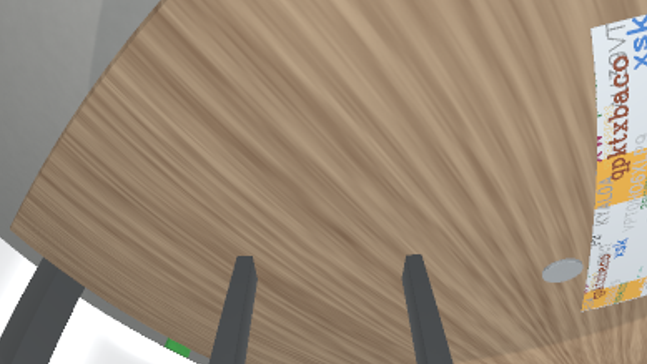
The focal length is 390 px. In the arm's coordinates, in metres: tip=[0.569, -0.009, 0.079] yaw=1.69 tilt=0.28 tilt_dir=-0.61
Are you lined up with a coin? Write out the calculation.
Coin: at (562, 269)
Where the gripper would land: (349, 169)
Gap right in the image ≈ 0.116 m
Gap up in the image ≈ -0.057 m
Image right, in the arm's axes = (cos(yaw), sin(yaw)) = (cos(1.69), sin(1.69)) = (-0.119, 0.993)
Image up, in the arm's axes = (-sin(yaw), cos(yaw)) = (-0.993, -0.119)
Move = gap right × image right + gap up × image up = 0.116 × (-0.119, 0.993) + (-0.057) × (-0.993, -0.119) = (0.043, 0.122) m
New position = tip + move = (0.569, -0.009) + (0.043, 0.122) = (0.612, 0.113) m
Distance to move = √(0.043² + 0.122²) = 0.129 m
Lined up (within 0.02 m)? 0.129 ≥ 0.02, so no
